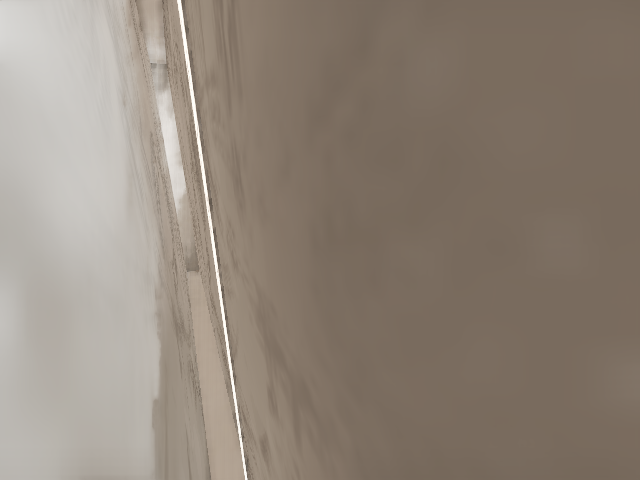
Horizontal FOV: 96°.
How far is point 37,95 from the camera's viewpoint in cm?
18.3

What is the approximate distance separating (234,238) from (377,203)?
497mm

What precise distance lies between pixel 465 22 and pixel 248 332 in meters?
0.625

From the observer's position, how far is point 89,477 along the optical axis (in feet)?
0.548

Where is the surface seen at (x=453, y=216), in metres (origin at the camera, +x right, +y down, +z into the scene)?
(0.048, -0.009, 0.105)

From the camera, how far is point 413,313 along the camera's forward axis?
13.3 cm

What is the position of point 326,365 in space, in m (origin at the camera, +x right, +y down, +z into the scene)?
(0.005, 0.104, 0.240)

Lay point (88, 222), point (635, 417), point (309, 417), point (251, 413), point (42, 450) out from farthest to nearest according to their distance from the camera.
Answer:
point (251, 413) > point (309, 417) > point (88, 222) > point (42, 450) > point (635, 417)

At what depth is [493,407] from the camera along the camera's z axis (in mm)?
102

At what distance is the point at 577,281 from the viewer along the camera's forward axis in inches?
2.91

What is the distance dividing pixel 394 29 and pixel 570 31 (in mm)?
67

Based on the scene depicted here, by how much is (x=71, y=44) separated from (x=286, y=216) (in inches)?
10.38

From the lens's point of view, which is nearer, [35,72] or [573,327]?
[573,327]

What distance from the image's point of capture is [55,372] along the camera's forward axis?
0.149 metres

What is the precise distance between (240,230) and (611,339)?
49.7 cm

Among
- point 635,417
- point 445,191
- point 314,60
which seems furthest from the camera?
point 314,60

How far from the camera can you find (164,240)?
1005 millimetres

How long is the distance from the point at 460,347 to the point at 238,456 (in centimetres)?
185.9

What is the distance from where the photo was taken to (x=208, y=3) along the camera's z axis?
466 mm

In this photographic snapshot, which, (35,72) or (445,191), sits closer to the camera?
(445,191)

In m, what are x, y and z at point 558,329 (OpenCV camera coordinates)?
(0.066, 0.025, 0.080)

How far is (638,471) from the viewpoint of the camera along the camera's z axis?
69 millimetres
